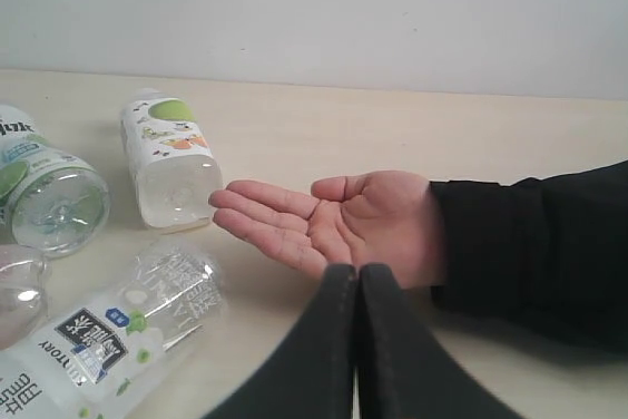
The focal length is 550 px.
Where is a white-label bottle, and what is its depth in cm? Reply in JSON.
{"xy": [167, 156], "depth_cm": 41.1}
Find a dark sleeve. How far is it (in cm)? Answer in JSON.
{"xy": [557, 240], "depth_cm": 31.3}
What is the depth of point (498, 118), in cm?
64.3
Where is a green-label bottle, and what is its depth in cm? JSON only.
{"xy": [50, 201], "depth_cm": 38.0}
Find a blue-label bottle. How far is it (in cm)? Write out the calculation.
Position in the image: (101, 346)
Edge pixels: (76, 307), (142, 401)
Apparent size = sqrt((142 - 76)^2 + (401 - 307)^2) = 115 px
Actual size ≈ 6.0 cm
Depth = focal length * actual size / apparent size = 550 * 6.0 / 115 = 28.7 cm
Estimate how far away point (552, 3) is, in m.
0.631
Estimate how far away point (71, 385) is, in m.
0.251
